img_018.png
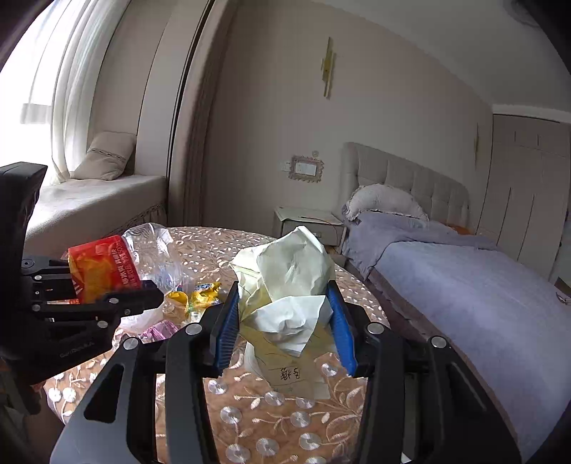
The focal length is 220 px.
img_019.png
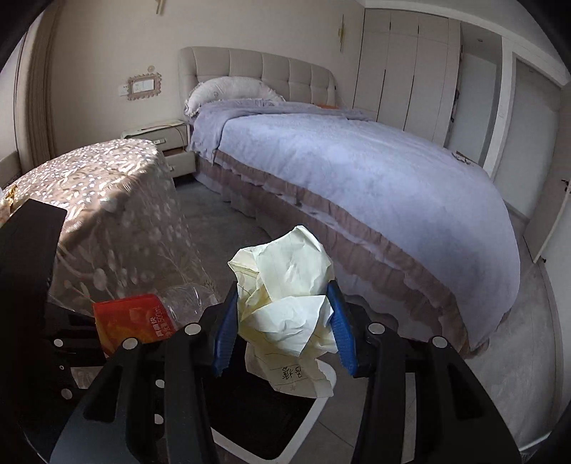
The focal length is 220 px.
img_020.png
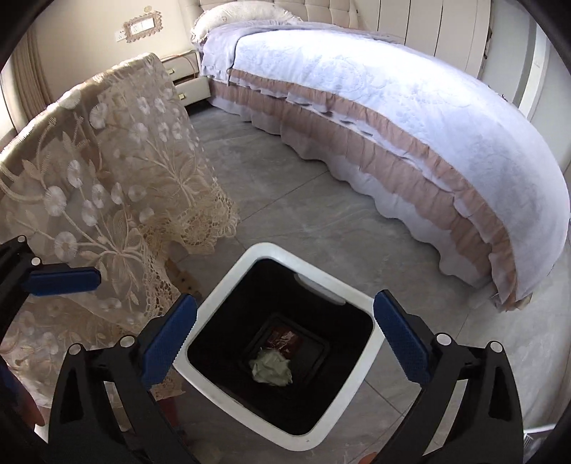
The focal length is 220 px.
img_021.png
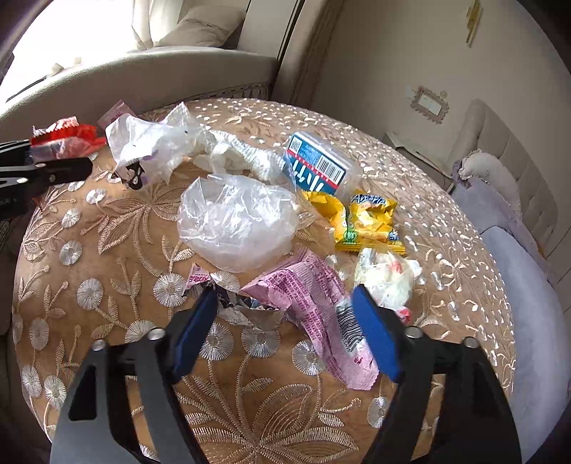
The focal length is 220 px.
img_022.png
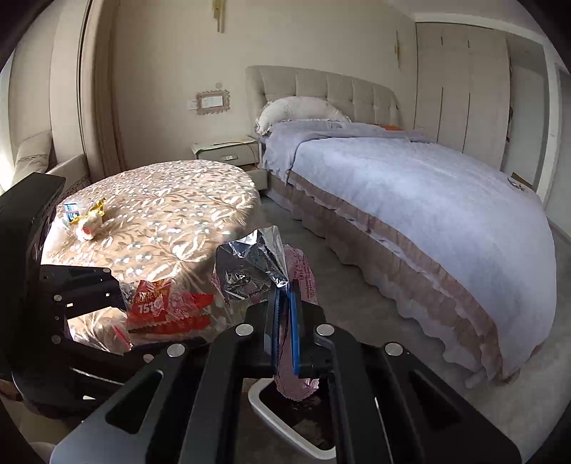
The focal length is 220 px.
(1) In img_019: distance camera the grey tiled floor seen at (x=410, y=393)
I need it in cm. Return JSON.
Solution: {"estimate_cm": 45.3}
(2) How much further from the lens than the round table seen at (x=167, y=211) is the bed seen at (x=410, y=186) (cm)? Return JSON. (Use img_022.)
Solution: {"estimate_cm": 26.9}
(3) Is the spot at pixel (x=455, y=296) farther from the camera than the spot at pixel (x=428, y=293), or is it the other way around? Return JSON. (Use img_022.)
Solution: {"estimate": "spot at pixel (x=428, y=293)"}
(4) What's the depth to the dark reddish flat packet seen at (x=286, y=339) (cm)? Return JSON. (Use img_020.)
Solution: {"estimate_cm": 43.2}
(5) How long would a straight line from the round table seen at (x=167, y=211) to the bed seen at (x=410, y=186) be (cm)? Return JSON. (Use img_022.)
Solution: {"estimate_cm": 69.2}
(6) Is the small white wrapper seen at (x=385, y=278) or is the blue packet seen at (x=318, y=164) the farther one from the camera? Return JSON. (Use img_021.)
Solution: {"estimate": "blue packet"}
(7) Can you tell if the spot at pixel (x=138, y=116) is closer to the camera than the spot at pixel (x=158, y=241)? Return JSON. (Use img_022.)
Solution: {"estimate": false}
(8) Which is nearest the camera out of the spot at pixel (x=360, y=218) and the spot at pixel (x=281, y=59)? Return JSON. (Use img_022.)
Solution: {"estimate": "spot at pixel (x=360, y=218)"}
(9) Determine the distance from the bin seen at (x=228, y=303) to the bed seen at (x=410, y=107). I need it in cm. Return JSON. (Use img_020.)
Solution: {"estimate_cm": 53.2}
